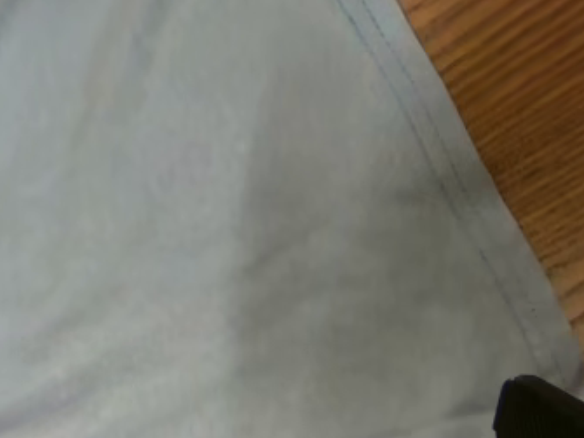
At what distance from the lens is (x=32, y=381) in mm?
249

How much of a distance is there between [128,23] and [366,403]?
17.1 cm

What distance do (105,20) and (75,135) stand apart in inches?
1.80

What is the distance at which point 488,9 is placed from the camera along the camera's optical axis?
0.600 feet

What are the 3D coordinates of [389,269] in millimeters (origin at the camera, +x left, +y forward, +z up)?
(-35, 211, -18)

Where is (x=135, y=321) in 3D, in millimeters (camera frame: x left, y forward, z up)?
(66, 233, -43)

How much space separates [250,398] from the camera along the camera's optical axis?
23.4 centimetres

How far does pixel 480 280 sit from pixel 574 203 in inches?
1.57

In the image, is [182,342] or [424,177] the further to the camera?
[182,342]

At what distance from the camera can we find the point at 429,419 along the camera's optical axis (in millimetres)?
225

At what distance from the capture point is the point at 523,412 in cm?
9.2

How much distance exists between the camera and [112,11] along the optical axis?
0.199m

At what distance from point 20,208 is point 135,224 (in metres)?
0.052

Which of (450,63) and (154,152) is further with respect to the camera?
(154,152)

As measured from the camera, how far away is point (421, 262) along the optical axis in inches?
8.21

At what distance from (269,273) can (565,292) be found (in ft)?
0.340

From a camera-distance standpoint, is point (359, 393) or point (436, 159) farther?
point (359, 393)

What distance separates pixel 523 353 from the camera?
0.696 ft

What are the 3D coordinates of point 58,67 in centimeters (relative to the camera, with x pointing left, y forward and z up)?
(9.0, 20.8, 5.8)

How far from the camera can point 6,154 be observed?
22.1cm

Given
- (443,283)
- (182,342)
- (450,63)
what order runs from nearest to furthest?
(450,63) < (443,283) < (182,342)

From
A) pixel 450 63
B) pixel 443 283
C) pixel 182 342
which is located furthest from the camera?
pixel 182 342

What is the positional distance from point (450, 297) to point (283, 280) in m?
0.061
